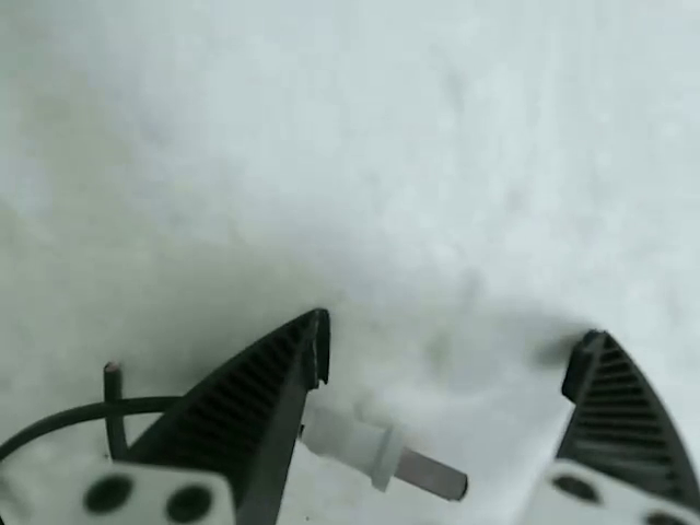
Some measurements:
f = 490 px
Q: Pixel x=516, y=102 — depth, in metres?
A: Approximately 0.106 m.
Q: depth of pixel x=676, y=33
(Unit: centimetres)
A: Approximately 10.0 cm.
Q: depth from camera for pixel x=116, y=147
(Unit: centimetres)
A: Approximately 11.7 cm.
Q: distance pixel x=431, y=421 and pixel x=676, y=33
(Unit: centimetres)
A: Approximately 10.7 cm.
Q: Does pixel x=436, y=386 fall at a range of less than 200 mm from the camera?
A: Yes.
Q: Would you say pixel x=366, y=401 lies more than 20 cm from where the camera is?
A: No.
